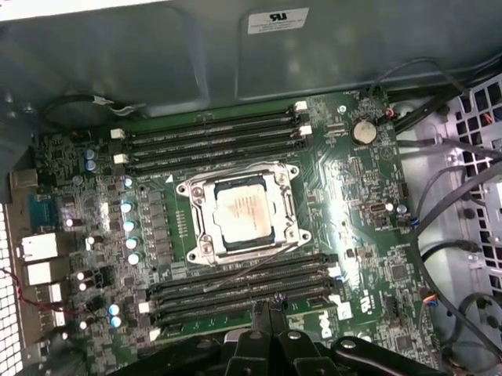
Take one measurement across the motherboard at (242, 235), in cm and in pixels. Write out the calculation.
True size ≈ 28.5 cm
Endpoints: (59, 246), (412, 226)
Size in pixels = √((412 − 59)² + (246 − 226)²) = 354 px
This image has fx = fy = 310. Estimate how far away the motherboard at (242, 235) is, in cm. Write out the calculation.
Depth = focal length × true size / size in pixels = 310 × 28.5 / 354 = 25.0 cm
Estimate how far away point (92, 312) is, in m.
0.24
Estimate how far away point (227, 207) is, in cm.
25.3
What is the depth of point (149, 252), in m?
0.25
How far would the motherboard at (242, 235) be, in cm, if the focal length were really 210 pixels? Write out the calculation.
Depth = focal length × true size / size in pixels = 210 × 28.5 / 354 = 16.9 cm
